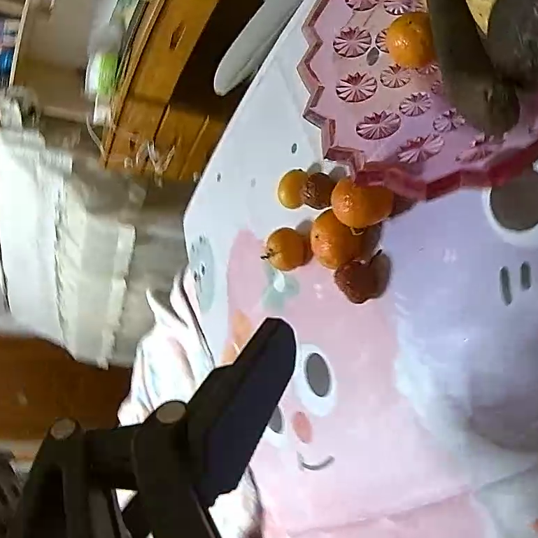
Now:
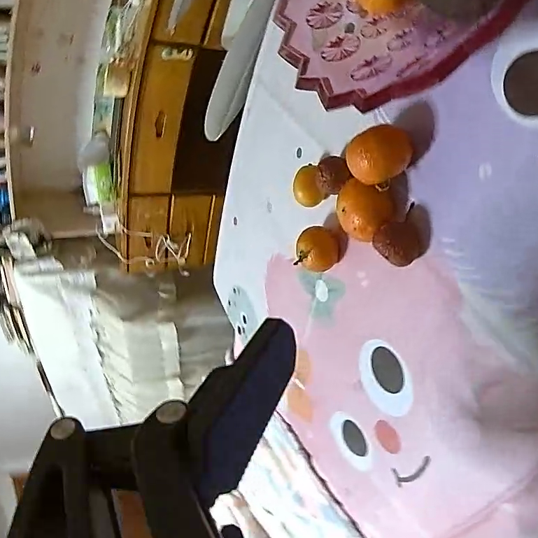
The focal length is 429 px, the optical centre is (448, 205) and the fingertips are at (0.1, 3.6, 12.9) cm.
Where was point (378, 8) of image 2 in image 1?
[403, 60]
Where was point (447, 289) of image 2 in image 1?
[387, 336]
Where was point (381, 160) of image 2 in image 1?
[362, 212]
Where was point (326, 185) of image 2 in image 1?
[308, 201]
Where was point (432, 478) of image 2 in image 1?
[330, 474]
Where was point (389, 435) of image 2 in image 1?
[304, 426]
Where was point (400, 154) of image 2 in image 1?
[381, 209]
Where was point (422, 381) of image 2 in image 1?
[345, 398]
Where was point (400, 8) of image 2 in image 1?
[424, 66]
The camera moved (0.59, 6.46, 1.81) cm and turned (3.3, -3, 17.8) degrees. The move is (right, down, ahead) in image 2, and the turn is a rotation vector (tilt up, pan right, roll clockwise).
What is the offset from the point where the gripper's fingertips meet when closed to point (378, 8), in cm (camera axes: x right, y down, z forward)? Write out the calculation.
Same point in image 1: (403, 60)
Lens distortion: too large to triangulate
Depth ≈ 27.0 cm
Right of the camera ≈ -4.8 cm
Down from the camera ≈ -13.6 cm
From the fingertips = (right, down, depth) − fingertips = (-4.8, -13.6, 27.0) − (0.1, 3.6, 12.9) = (-4.9, -17.2, 14.1) cm
Is that point where the fingertips would close? no
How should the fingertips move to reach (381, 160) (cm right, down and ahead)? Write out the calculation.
Same point in image 1: (362, 212)
Lens distortion: small
With the camera's turn undone = (362, 212) rotated by (-3.3, 3, -17.8) degrees = (394, 259)
Parallax in y = 259 − 160 = 99 px
Pixels from centre = 259 − 205 = 54 px
Depth = (focal length × move down − pixels from centre × move ahead) ÷ parallax = (429 × 6.46 − 54 × 1.81) ÷ 99 = (2771.34 − 97.74) ÷ 99 = 2673.6 ÷ 99 = 27.0 cm
Right of the camera = (x − centre x) × depth ÷ focal length = (381 − 448) × 27.0 ÷ 429 = -4.2 cm
Down from the camera = (y − centre y) × depth ÷ focal length = (160 − 205) × 27.0 ÷ 429 = -2.8 cm
From the fingertips = (right, down, depth) − fingertips = (-4.2, -2.8, 27.0) − (0.1, 3.6, 12.9) = (-4.3, -6.4, 14.1) cm
Is that point where the fingertips would close? no
